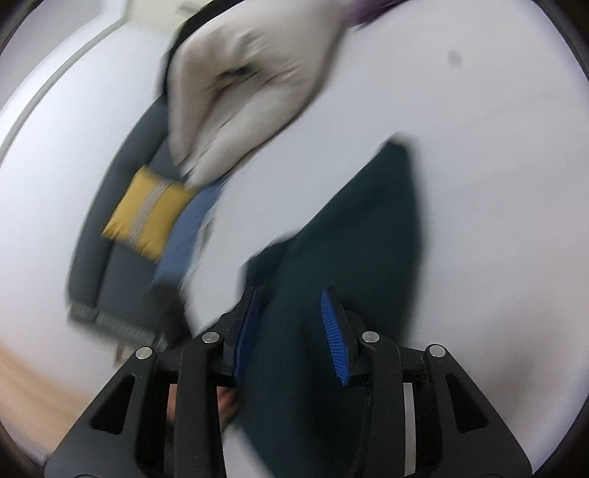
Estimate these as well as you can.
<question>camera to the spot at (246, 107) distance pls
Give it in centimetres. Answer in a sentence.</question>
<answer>The estimated depth of the spot at (246, 107) from the camera is 48.8 cm.</answer>
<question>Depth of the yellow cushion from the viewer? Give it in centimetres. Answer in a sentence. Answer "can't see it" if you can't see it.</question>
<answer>The distance from the camera to the yellow cushion comes out to 97.6 cm.</answer>
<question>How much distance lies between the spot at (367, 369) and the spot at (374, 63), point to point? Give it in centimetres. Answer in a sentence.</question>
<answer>The real-world distance between the spot at (367, 369) and the spot at (374, 63) is approximately 38.1 cm.</answer>
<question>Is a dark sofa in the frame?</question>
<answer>Yes.</answer>
